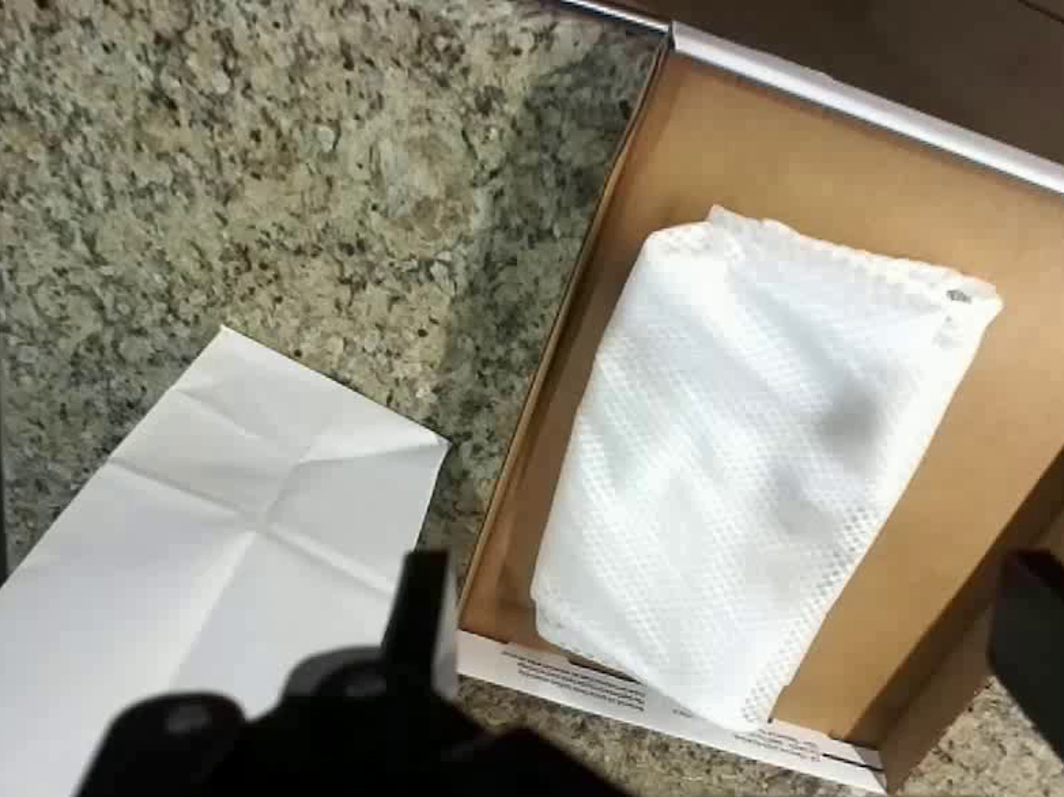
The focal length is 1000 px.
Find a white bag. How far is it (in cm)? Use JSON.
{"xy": [208, 573], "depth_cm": 42.9}
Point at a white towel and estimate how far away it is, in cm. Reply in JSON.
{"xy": [789, 344], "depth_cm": 48.1}
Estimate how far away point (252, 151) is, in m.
0.512
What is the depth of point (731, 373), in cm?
50.4
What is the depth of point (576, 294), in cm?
52.3
